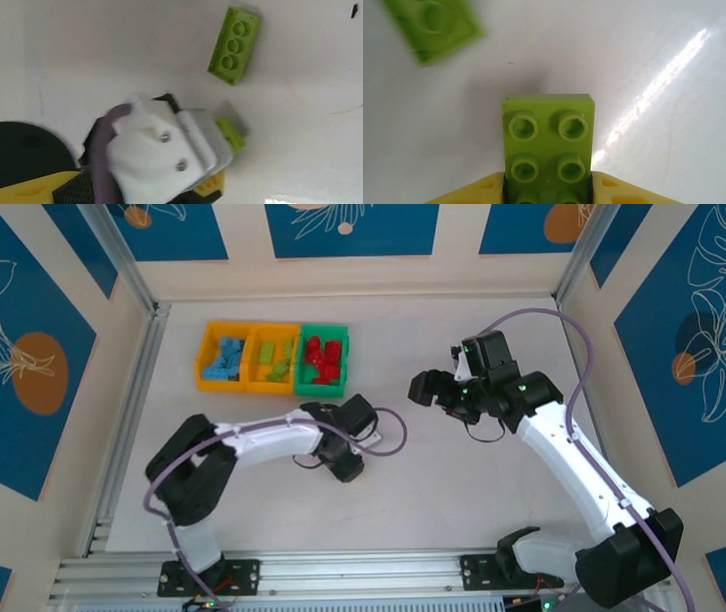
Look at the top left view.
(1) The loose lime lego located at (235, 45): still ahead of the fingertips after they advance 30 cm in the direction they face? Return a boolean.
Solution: false
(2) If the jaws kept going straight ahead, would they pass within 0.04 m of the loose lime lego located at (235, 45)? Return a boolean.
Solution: false
